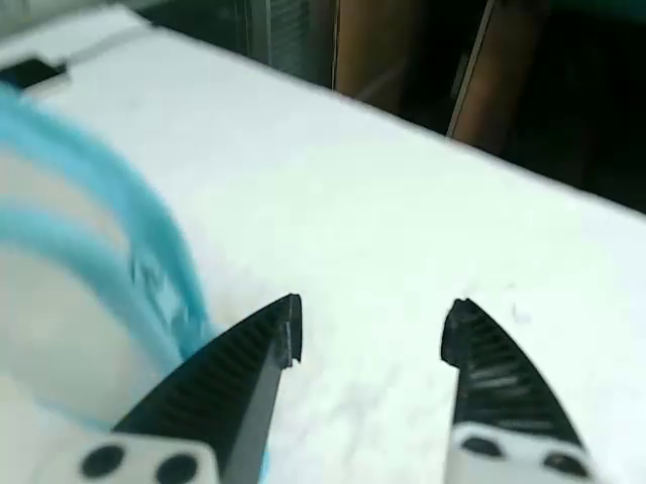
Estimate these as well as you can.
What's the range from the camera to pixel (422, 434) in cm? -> 27.5
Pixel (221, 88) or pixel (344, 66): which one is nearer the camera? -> pixel (221, 88)
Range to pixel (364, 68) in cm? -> 123.5
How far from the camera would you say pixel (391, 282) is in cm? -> 34.9
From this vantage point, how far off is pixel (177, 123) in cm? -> 47.2
